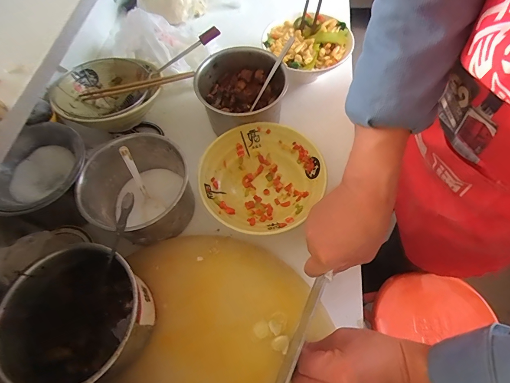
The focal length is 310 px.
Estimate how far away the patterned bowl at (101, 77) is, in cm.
58.0
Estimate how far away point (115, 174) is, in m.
0.428
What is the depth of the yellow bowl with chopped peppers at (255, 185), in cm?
49.5
